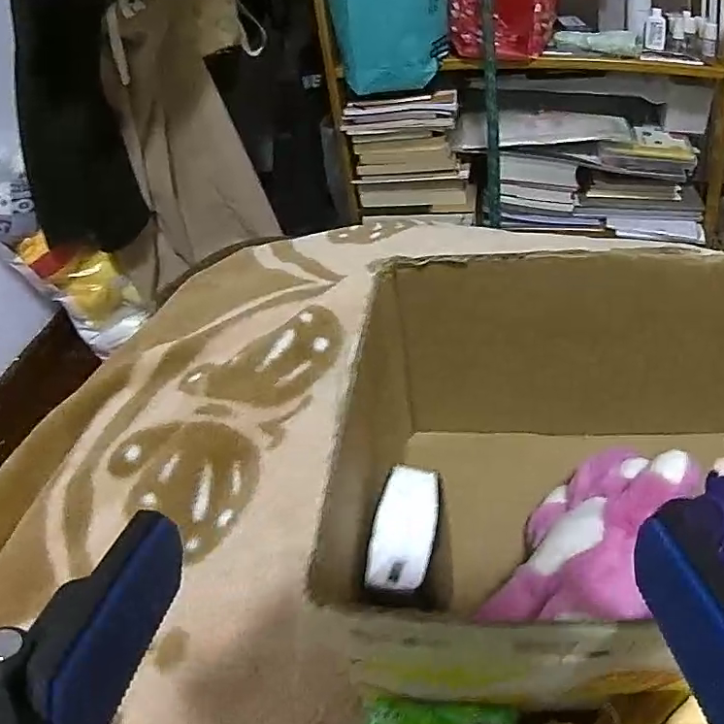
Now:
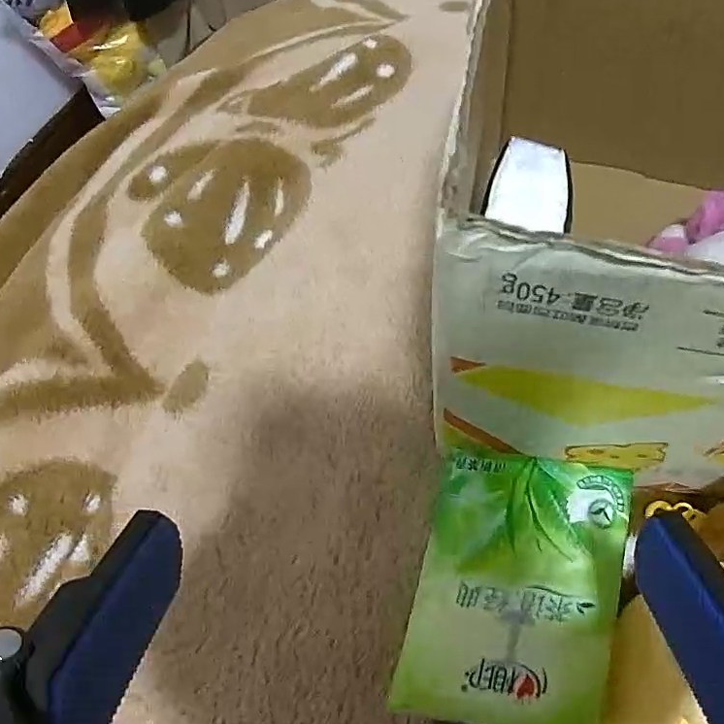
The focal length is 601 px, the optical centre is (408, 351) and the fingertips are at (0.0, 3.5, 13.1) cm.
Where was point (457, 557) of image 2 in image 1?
out of view
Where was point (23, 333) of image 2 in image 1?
[30, 593]
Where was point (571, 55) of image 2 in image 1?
[452, 360]
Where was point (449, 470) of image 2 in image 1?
[370, 718]
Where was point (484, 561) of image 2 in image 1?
out of view
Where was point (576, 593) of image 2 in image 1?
out of view
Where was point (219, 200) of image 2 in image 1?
[186, 482]
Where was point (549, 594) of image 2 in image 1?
out of view
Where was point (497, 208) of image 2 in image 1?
[377, 540]
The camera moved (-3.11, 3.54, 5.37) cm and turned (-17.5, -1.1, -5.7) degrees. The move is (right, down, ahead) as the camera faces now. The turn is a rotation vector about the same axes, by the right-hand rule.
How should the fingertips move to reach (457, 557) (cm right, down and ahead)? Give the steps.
Match in image 1: out of view, so can't triangulate
Depth ≈ 14.6 cm
Right of the camera ≈ 1.2 cm
Down from the camera ≈ 5.3 cm
Offset = (right, down, depth) - fingertips = (1.2, 5.3, 14.6) - (0.0, 3.5, 13.1) = (1.2, 1.8, 1.5) cm
Between the fingers? no
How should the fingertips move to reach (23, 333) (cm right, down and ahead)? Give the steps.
Match in image 1: (30, 593)
Lens distortion: too large to triangulate
Depth ≈ 24.3 cm
Right of the camera ≈ -18.3 cm
Down from the camera ≈ -0.8 cm
Offset = (right, down, depth) - fingertips = (-18.3, -0.8, 24.3) - (0.0, 3.5, 13.1) = (-18.3, -4.3, 11.2) cm
Between the fingers? no
